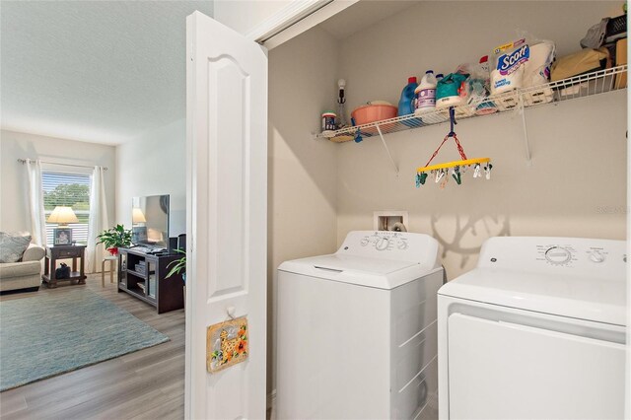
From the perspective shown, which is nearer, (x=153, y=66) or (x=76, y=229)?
(x=153, y=66)

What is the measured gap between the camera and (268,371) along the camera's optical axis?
166cm

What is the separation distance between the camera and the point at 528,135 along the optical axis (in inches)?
57.4

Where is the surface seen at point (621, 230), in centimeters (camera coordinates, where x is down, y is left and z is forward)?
(8, -128, 123)

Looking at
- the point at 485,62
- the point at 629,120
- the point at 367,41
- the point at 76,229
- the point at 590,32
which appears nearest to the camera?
the point at 629,120

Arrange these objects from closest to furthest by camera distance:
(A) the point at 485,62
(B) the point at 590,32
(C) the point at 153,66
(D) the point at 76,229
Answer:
(B) the point at 590,32
(A) the point at 485,62
(C) the point at 153,66
(D) the point at 76,229

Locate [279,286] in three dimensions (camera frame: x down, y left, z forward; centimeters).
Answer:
(40, 19, 155)

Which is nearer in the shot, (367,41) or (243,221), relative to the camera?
(243,221)

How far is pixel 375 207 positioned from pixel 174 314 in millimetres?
3015

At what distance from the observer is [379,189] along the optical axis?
200 cm

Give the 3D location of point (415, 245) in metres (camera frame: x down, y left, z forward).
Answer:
(0.19, -0.54, 1.59)

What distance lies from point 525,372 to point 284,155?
4.78ft

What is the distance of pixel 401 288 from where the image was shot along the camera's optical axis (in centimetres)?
123

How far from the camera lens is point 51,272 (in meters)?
4.55

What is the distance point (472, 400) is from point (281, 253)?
113 cm

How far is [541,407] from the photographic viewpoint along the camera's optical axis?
33.1 inches

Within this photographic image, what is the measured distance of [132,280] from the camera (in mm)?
4418

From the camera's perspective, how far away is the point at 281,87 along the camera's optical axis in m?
1.77

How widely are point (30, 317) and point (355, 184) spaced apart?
402cm

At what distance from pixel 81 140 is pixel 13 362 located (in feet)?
13.3

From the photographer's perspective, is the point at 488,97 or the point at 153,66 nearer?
the point at 488,97

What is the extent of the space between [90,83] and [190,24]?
289cm

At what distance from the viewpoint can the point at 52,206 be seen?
5062 millimetres
